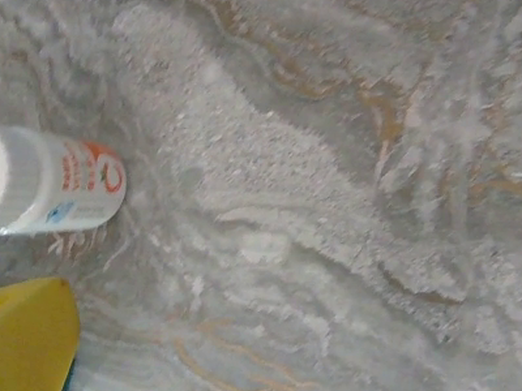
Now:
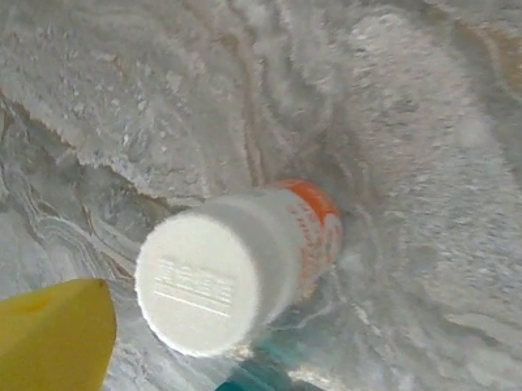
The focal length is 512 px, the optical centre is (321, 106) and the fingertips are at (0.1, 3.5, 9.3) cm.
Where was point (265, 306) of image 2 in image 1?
[18, 186]
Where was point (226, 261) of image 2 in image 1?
out of view
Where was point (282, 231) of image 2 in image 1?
[44, 144]
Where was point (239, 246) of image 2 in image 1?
out of view
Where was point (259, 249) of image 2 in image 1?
[12, 142]
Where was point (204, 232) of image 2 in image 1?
out of view
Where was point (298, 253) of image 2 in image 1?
[58, 159]
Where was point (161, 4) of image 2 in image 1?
out of view
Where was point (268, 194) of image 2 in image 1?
[44, 134]
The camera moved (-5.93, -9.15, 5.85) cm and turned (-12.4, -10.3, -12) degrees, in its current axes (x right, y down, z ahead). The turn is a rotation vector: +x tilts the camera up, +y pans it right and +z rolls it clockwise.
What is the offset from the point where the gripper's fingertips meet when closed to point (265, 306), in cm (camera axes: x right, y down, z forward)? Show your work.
Match in image 1: (18, 186)
Lens distortion: small
Corrected for the turn = (18, 186) rotated by (12.4, 10.3, 12) degrees = (133, 23)
Disparity in y = 23 − 306 = -283 px
Pixels from centre = 23 − 106 = -83 px
Depth = (focal length × move down − pixels from centre × move ahead) / disparity = (512 × (-9.15) − (-83) × 5.85) / (-283) = (-4684.8 − (-485.55)) / (-283) = -4199.25 / (-283) = 14.8 cm
Right of the camera = (x − centre x) × depth / focal length = (265 − 321) × 14.8 / 512 = -1.6 cm
Down from the camera = (y − centre y) × depth / focal length = (306 − 106) × 14.8 / 512 = 5.8 cm
From the fingertips = (right, down, depth) − fingertips = (-1.6, 5.8, 14.8) − (0.1, 3.5, 9.3) = (-1.7, 2.3, 5.5) cm
Would closing now pinch that exact spot? no
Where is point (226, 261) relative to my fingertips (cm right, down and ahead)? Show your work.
Match in image 1: out of view, so can't triangulate
Depth by eye ≈ 14.0 cm
Right of the camera = (x − centre x) × depth / focal length = (226 − 321) × 14.0 / 512 = -2.6 cm
Down from the camera = (y − centre y) × depth / focal length = (261 − 106) × 14.0 / 512 = 4.2 cm
From the fingertips = (right, down, depth) − fingertips = (-2.6, 4.2, 14.0) − (0.1, 3.5, 9.3) = (-2.7, 0.7, 4.7) cm
Would closing now pinch that exact spot? no
